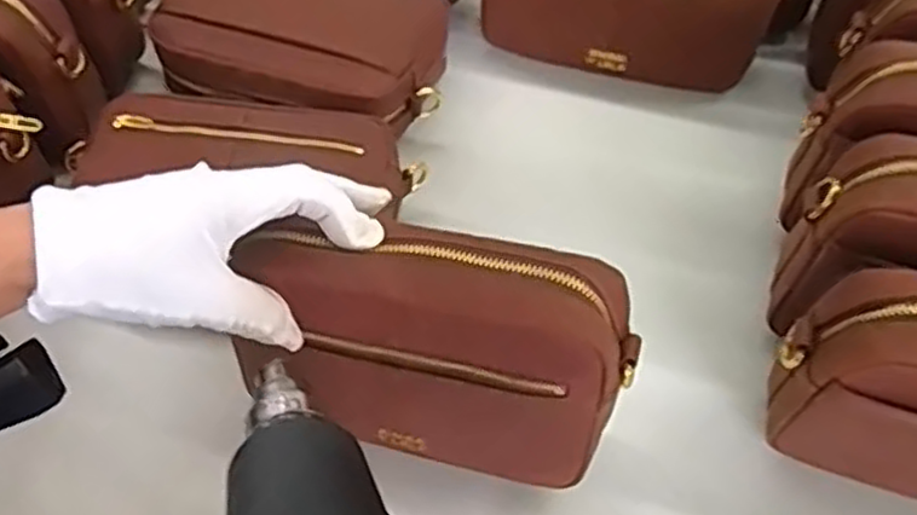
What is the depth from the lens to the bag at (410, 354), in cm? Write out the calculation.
Opposite edges: (232, 263), (641, 344)
Real span parallel to the image plane ≈ 20.2 cm
Span in pixels = √((641 − 232)² + (344 − 263)²) = 417 px
Focal length ≈ 830 px
Depth = focal length × real span / span in pixels = 830 × 20.2 / 417 = 40.2 cm
